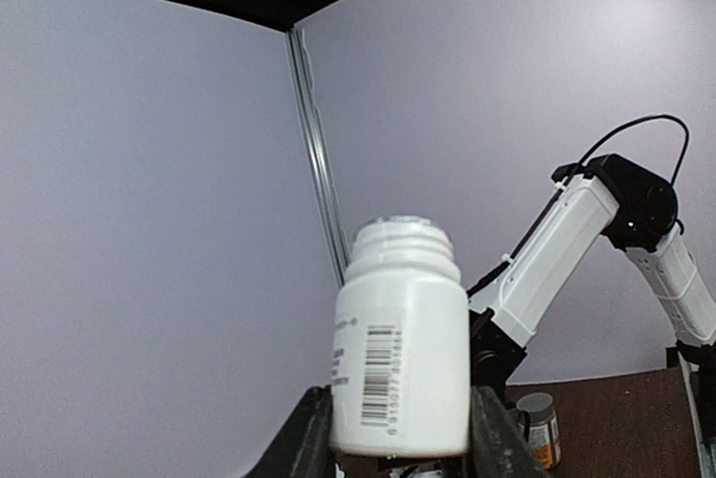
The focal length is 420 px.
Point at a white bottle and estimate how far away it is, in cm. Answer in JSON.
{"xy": [401, 329], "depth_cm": 8.3}
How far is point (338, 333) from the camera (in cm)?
9.0
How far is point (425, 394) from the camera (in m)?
0.075
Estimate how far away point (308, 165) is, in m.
1.036
